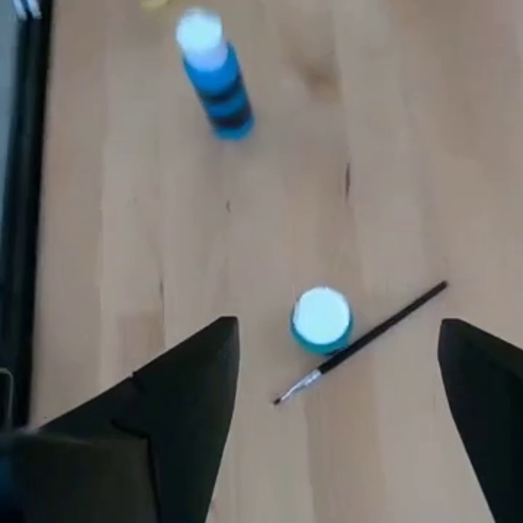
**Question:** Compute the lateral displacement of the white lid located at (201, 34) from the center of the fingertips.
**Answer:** 2.7 in left

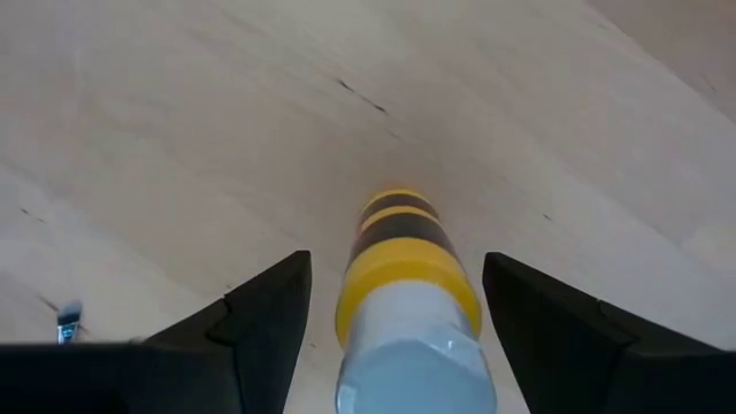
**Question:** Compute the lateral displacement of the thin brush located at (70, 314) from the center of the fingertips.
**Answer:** 6.0 in left

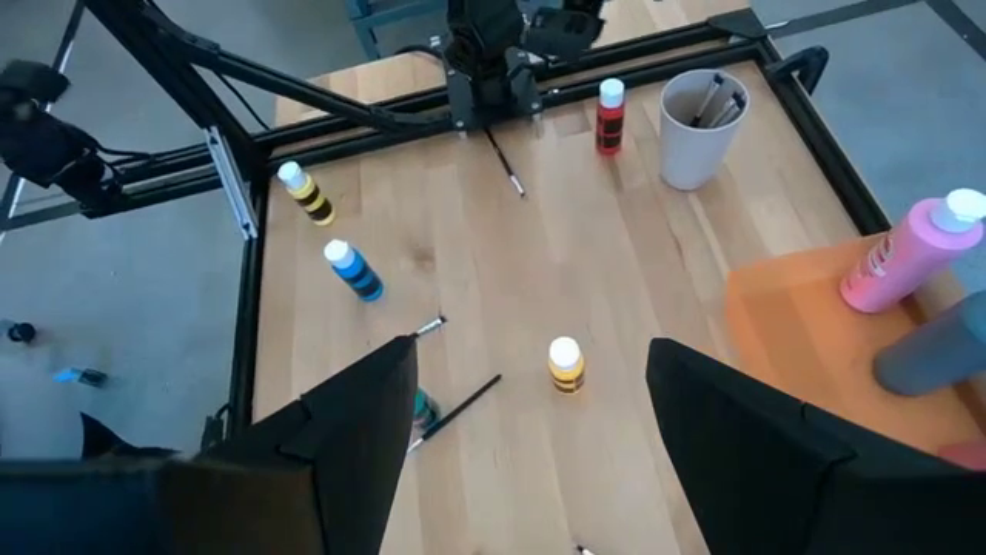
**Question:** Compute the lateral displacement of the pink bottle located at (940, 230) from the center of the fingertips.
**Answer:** 13.6 in right

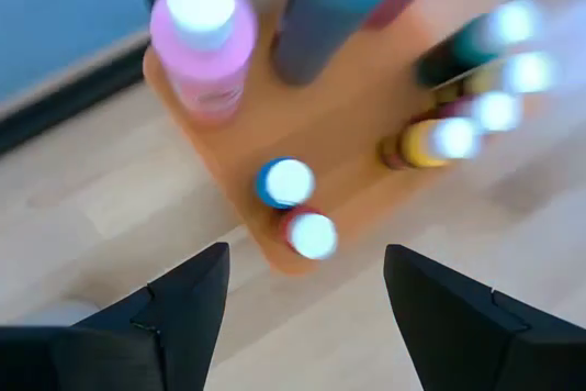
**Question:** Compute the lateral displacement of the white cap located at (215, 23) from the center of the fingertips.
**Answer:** 1.3 in left

